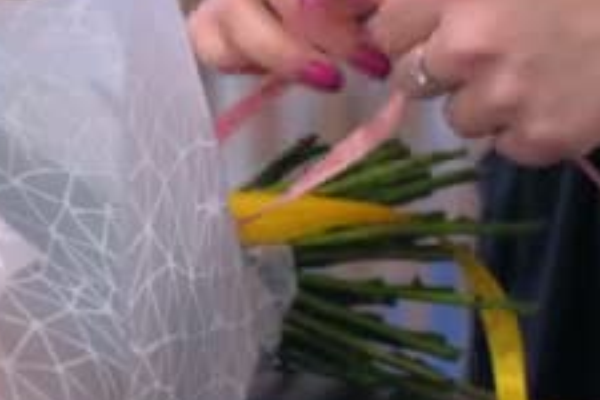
* **camera-to-yellow ribbon seen at (470, 276) distance:** 4.2 feet
* **camera depth of the bundle of stems seen at (364, 294):** 4.2 feet
* **measured depth of the spot at (182, 292):** 3.4 feet
* **measured depth of the spot at (438, 17):** 3.8 feet
* **point-to-point distance the spot at (169, 81)–the bundle of stems seen at (364, 294):** 0.8 feet
* **the spot at (369, 244) distance to camera:** 4.2 feet
* **the spot at (169, 81) distance from viewpoint:** 3.5 feet
